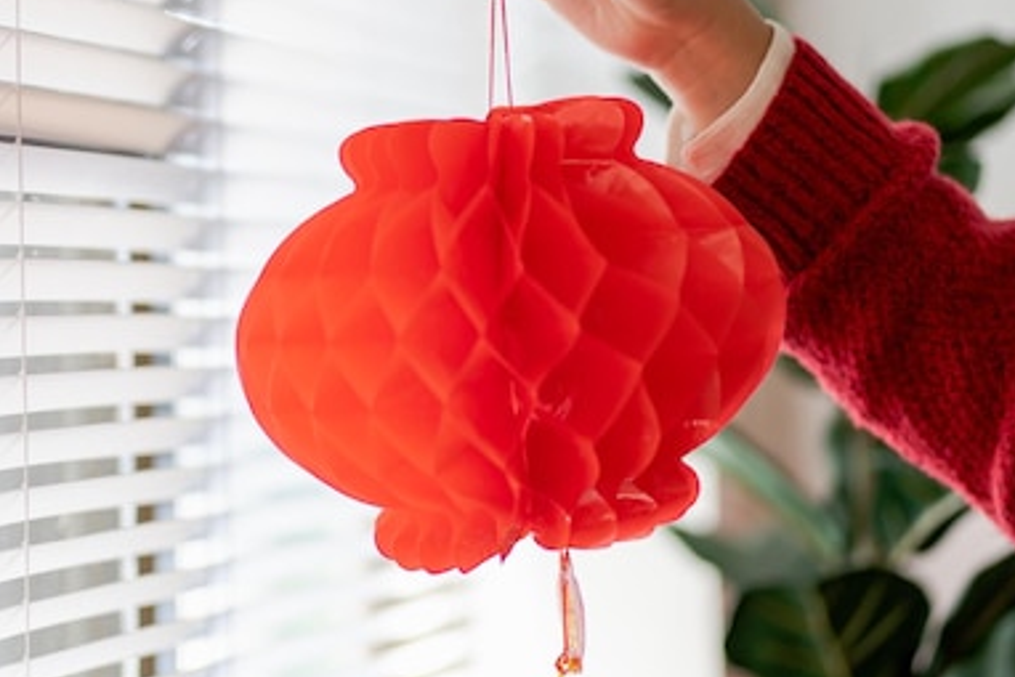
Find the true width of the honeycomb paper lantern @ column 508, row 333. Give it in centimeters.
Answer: 20.4 cm, roughly.
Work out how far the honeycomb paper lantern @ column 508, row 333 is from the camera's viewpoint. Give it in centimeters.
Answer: About 98.6 cm.
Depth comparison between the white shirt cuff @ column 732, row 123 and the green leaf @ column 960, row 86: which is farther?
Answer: The green leaf, it's more distant.
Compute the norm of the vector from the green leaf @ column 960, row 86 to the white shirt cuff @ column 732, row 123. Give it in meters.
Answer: About 0.387 m, straight-line.
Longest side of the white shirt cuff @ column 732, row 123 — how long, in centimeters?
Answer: Maybe 8.0 cm.
